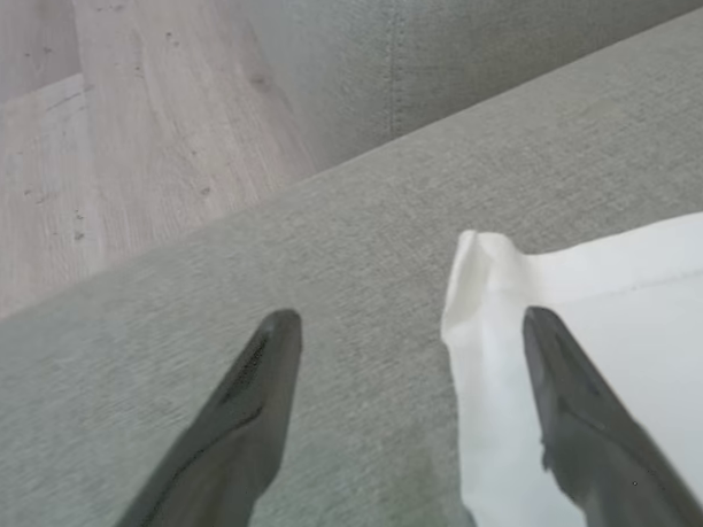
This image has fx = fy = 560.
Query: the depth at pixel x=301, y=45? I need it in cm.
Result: about 37.6cm
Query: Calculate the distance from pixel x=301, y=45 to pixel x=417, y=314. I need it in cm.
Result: about 28.7cm
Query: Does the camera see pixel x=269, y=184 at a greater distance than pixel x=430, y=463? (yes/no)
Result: yes
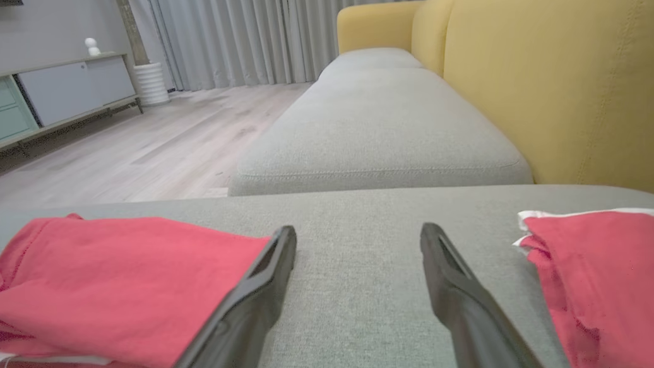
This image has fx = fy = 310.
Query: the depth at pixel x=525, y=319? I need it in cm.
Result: about 18.0cm
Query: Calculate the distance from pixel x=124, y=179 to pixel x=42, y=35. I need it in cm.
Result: about 171.0cm
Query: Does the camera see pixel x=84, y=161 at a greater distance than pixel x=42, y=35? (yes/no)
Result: no
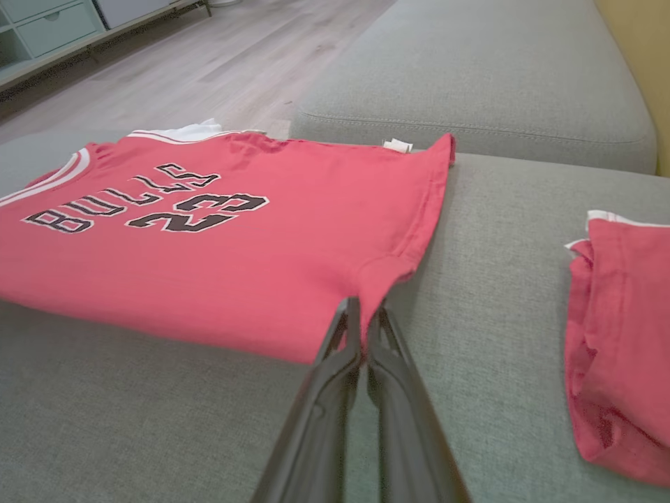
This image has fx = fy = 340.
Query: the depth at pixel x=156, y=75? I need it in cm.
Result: about 186.6cm
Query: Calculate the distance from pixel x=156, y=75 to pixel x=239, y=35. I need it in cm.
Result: about 63.5cm
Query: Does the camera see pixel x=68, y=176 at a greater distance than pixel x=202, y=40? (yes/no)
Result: no
